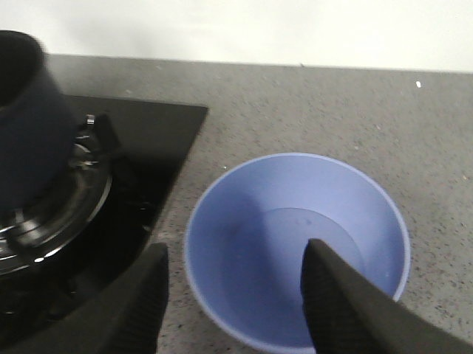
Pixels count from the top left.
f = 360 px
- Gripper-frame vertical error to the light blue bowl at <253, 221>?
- 3.3 in down.
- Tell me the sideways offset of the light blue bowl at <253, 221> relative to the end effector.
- 0.6 in right.
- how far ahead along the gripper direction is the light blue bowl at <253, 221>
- About 7.2 in.
